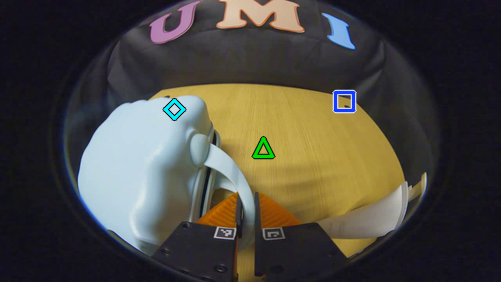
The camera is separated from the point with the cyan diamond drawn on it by 4.4 inches.
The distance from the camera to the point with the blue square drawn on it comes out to 17.5 inches.
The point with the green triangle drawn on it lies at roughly 10.3 inches from the camera.
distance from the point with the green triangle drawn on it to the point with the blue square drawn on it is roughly 20.5 inches
